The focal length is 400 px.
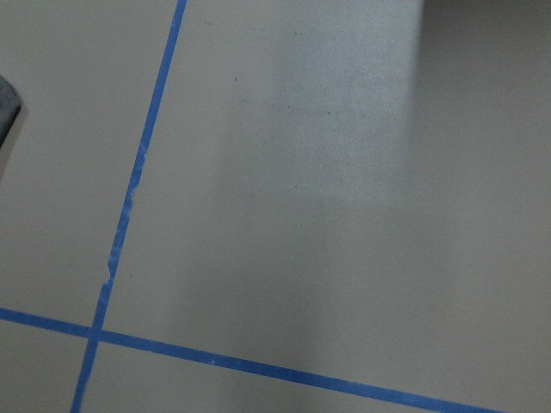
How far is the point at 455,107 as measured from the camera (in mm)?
380

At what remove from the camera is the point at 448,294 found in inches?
13.74

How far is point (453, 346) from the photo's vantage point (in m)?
0.341

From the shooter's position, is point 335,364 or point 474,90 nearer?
point 335,364

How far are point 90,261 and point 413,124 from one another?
1.096 ft

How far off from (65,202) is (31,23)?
8.30 inches

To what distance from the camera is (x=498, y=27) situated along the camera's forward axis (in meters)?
0.392

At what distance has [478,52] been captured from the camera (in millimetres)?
388

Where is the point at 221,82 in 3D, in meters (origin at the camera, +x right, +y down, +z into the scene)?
(-0.056, -0.125, 0.403)

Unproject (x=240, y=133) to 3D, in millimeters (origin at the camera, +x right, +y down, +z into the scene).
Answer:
(-35, -70, 391)

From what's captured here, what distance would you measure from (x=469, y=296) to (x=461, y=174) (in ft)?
0.362

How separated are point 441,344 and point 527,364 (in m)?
0.072

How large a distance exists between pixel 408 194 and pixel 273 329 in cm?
17.4

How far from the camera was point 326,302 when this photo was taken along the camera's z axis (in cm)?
35.5

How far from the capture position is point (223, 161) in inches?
15.25

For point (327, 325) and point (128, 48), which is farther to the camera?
point (128, 48)

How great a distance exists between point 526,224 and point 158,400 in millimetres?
362

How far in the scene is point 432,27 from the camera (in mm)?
397

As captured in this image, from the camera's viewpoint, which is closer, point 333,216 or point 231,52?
point 333,216

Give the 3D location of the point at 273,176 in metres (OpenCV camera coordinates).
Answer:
(-0.003, -0.027, 0.381)

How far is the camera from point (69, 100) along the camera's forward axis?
1.356ft

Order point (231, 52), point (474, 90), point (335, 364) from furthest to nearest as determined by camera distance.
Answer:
point (231, 52)
point (474, 90)
point (335, 364)

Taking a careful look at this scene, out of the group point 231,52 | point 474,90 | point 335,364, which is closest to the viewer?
point 335,364
